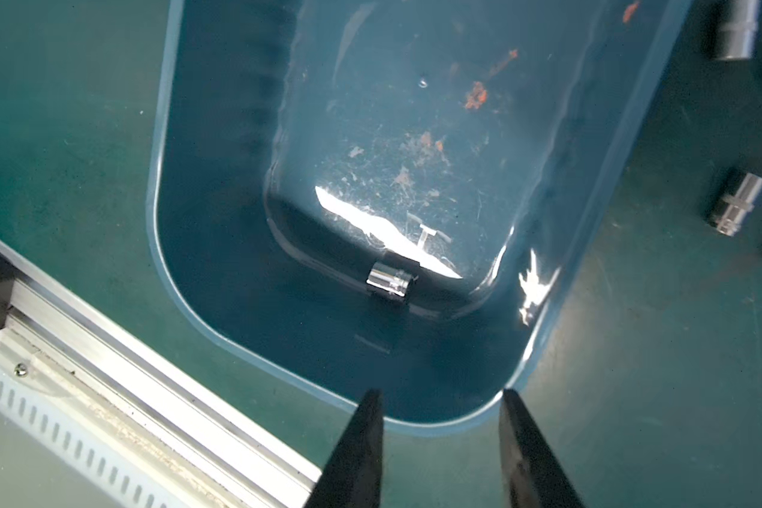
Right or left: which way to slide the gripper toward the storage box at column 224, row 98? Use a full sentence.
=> For alignment with the storage box at column 224, row 98, the direction of travel is left.
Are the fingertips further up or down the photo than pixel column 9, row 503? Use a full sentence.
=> In the photo, the fingertips appear further up.
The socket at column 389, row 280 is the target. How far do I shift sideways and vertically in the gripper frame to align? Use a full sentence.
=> The alignment correction needed for the socket at column 389, row 280 in gripper coordinates is 0.021m to the left and 0.038m down.
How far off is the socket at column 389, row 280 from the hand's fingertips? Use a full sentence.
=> The separation between the fingertips and the socket at column 389, row 280 measures 0.113m.
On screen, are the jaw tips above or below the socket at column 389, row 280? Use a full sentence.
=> In the picture, the jaw tips are below the socket at column 389, row 280.
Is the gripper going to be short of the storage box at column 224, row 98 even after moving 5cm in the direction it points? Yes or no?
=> yes
